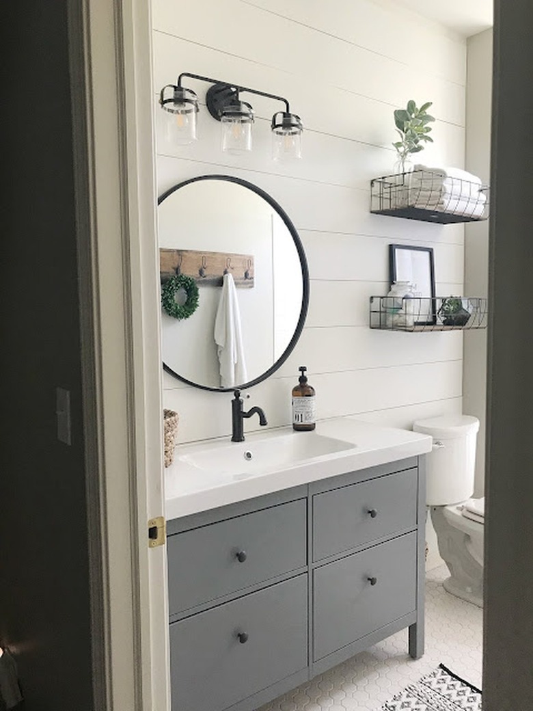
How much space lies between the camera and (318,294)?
2.54 m

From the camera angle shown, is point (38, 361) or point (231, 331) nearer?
point (38, 361)

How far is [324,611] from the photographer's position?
2.04 metres

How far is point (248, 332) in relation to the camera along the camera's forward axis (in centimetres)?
235

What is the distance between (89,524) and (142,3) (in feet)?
3.09

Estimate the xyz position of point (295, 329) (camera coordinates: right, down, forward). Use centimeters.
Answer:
(12, -10, 246)

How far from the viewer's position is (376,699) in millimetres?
2172

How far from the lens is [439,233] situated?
3.07 meters

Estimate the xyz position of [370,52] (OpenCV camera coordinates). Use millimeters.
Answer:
(445, -1303, 2660)

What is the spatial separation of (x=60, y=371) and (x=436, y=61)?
8.24 ft

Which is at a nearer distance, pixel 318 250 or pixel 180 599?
pixel 180 599

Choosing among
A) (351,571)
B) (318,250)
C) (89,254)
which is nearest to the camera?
(89,254)

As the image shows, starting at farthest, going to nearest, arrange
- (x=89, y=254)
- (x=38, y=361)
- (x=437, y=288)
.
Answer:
1. (x=437, y=288)
2. (x=38, y=361)
3. (x=89, y=254)

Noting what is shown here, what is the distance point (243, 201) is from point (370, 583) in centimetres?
145

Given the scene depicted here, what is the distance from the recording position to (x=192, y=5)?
2111 mm

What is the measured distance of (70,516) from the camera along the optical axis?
1.28m

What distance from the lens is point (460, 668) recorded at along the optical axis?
2336 millimetres

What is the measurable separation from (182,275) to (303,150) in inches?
29.6

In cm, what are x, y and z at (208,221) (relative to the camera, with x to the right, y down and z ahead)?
(-21, -48, 222)

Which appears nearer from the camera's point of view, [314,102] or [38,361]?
[38,361]

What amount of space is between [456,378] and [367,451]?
4.31 feet

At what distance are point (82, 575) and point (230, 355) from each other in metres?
1.18

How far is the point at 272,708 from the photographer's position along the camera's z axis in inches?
83.8
